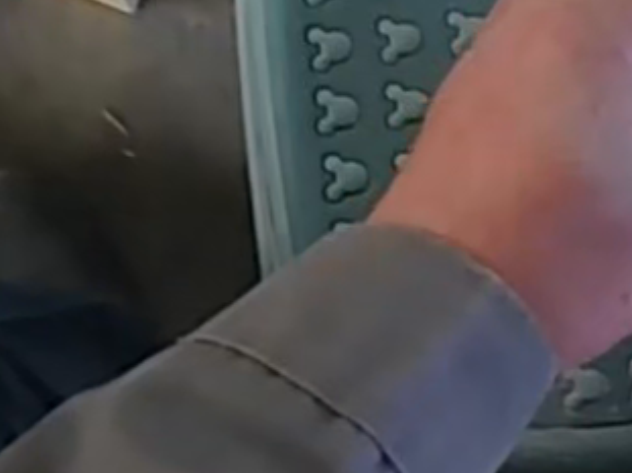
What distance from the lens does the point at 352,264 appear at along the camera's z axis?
1.023 ft

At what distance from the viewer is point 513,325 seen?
0.307 metres

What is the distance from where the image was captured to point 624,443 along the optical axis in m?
0.474

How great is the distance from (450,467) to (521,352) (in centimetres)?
3.1

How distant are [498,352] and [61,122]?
0.557 meters

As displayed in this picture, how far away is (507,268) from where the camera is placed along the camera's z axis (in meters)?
0.313

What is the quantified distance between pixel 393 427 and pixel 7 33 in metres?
0.610

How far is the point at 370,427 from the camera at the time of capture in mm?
288

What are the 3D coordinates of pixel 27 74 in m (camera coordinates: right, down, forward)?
(-0.173, -0.098, 0.833)

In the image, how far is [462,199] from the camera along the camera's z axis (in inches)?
12.56

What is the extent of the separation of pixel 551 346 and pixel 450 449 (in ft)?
0.117

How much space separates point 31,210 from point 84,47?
11.6 cm

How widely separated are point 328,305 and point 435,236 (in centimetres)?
3.0

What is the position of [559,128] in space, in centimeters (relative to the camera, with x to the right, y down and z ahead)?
(5.7, -2.5, 31.9)

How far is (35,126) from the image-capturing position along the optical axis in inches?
32.26

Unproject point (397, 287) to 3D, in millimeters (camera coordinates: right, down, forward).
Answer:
(18, 11, 305)

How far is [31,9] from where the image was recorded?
845 millimetres

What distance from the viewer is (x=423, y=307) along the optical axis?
300 millimetres
